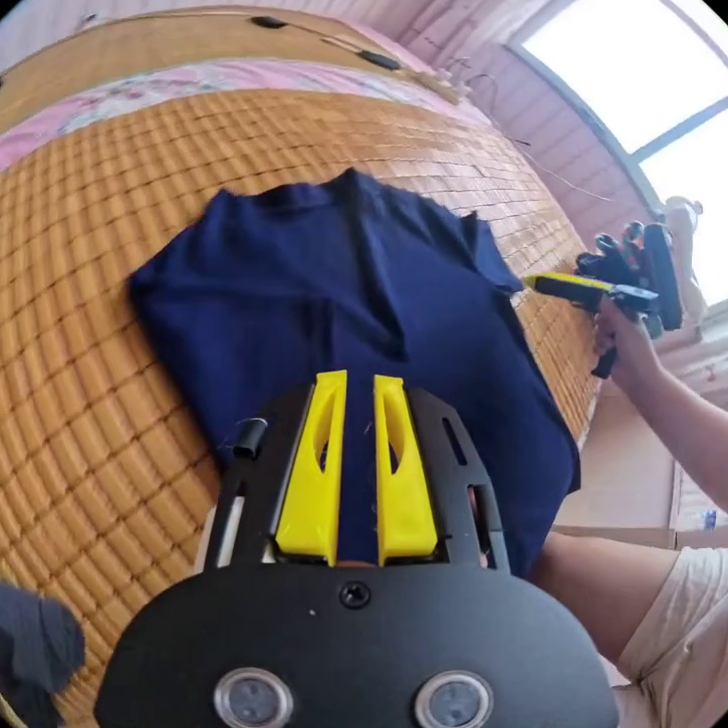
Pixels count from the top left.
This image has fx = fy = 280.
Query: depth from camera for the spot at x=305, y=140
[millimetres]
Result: The spot at x=305, y=140 sits about 353 millimetres away.
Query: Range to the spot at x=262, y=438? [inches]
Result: Depth: 3.4 inches.
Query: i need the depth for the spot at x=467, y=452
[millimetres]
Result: I'd estimate 84 millimetres.
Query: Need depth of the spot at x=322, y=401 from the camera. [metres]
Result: Looks like 0.103 metres.
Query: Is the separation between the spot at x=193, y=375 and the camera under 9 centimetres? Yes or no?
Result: no
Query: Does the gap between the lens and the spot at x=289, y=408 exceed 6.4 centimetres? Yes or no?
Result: yes
